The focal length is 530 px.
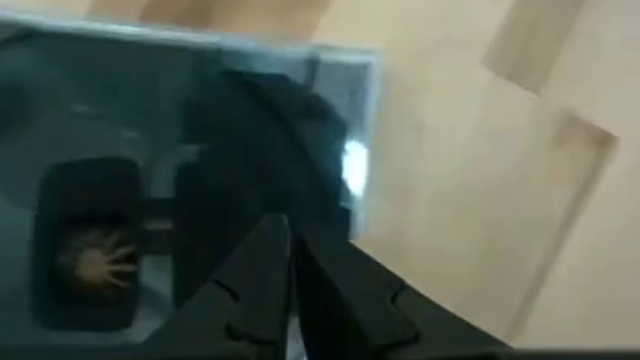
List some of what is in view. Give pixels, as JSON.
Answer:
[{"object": "grey-transparent jewel case", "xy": [88, 198]}]

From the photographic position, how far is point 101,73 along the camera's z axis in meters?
0.129

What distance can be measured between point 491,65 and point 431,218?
0.045 m

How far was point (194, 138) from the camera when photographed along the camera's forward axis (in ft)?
0.442

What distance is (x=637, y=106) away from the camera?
158 mm

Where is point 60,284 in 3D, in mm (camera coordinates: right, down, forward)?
(-68, 28, 131)

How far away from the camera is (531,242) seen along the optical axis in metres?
0.156

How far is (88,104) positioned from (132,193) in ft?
0.085

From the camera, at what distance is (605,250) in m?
0.160

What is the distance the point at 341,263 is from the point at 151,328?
0.076 metres

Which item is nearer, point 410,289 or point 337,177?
point 410,289

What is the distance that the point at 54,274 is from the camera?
0.131m

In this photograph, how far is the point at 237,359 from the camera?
3.5 centimetres

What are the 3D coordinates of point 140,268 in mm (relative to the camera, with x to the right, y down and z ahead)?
(-47, 23, 135)

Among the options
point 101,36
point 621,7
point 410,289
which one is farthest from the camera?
point 621,7

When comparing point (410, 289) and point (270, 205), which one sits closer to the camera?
point (410, 289)

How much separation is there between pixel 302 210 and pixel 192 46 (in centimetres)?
5.2

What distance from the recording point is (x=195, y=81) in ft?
0.438
